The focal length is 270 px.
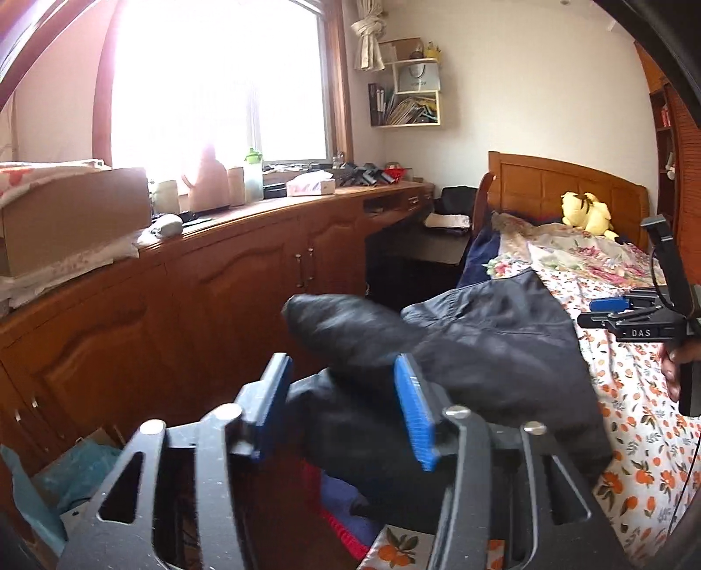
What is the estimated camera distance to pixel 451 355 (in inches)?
5.46

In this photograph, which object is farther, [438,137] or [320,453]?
[438,137]

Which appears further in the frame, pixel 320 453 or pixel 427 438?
pixel 320 453

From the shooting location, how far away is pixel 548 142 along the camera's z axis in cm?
127.6

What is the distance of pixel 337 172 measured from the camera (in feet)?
4.32

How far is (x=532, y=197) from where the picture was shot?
142.4 centimetres

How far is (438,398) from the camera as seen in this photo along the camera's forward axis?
8.4 centimetres

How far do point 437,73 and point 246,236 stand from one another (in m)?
1.83

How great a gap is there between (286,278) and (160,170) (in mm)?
664

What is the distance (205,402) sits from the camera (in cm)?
48.9

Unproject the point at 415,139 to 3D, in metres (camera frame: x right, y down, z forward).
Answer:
(0.548, -1.192, 1.780)

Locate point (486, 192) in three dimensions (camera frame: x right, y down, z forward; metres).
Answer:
(0.656, -0.472, 1.060)

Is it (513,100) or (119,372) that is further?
(513,100)

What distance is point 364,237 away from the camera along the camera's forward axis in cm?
97.6

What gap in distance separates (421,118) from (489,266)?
135.7 cm

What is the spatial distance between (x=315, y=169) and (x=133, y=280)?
1114 millimetres

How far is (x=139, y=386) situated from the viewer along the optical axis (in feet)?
1.18
